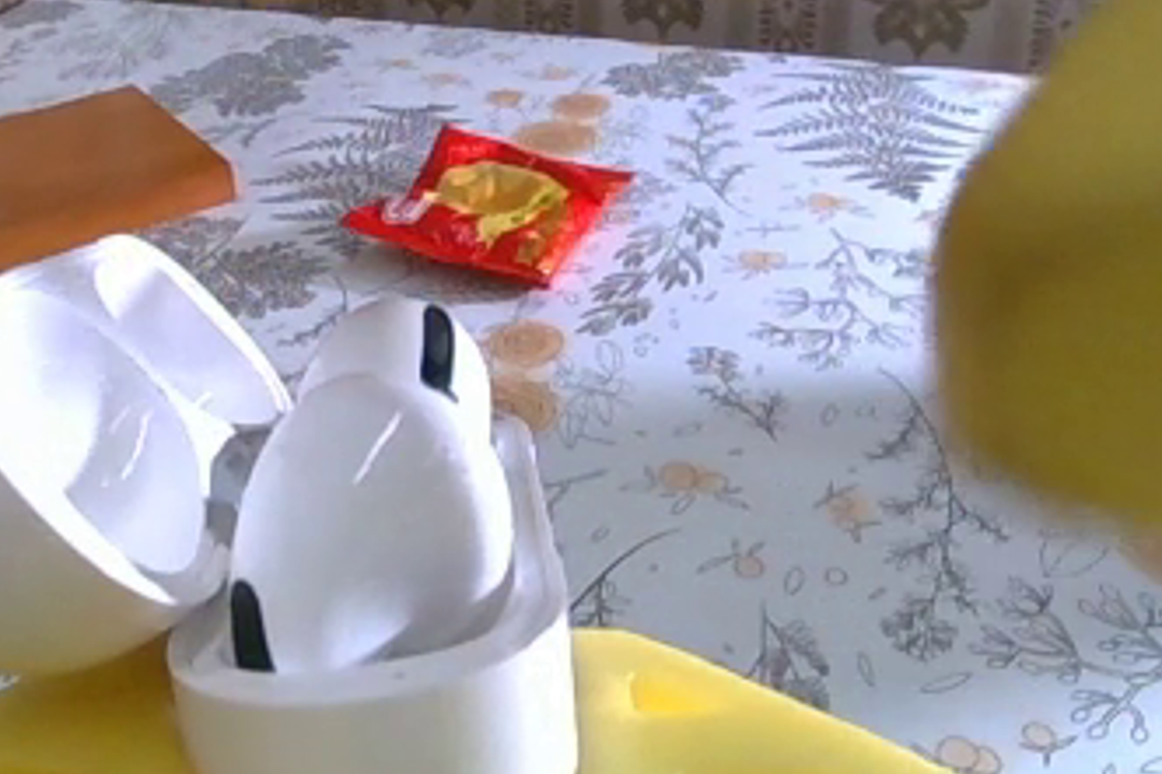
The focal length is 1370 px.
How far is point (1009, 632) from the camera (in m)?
0.343
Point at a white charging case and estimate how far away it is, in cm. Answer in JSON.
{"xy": [376, 768], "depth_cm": 6.2}
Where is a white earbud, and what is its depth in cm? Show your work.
Position in the image: (376, 495)
Edges: (243, 499), (504, 467)
Size in the image = √((504 - 243)² + (499 - 467)²) = 263 px
Actual size ≈ 1.4 cm
Depth = focal length · actual size / size in the image = 1370 · 1.4 / 263 = 7.3 cm
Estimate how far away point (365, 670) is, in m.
0.064
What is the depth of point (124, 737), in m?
0.072
